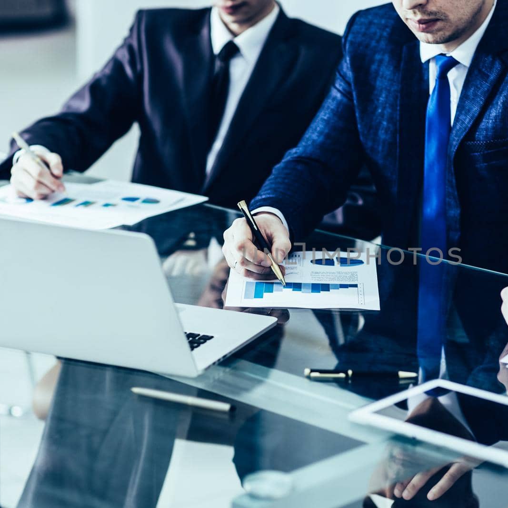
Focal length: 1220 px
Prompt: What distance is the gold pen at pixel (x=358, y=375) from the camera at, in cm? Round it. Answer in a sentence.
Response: The camera sees the gold pen at pixel (x=358, y=375) at a depth of 141 centimetres.

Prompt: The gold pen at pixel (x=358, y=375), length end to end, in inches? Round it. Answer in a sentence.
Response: At full length, the gold pen at pixel (x=358, y=375) measures close to 5 inches.

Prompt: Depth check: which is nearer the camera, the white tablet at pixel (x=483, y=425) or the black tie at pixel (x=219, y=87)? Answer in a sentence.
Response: In this photo, of the white tablet at pixel (x=483, y=425) and the black tie at pixel (x=219, y=87), the one closer to the camera is the white tablet.

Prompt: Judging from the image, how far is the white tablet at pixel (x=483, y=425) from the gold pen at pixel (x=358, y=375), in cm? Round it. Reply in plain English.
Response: Straight-line distance, the white tablet at pixel (x=483, y=425) to the gold pen at pixel (x=358, y=375): 18 centimetres.

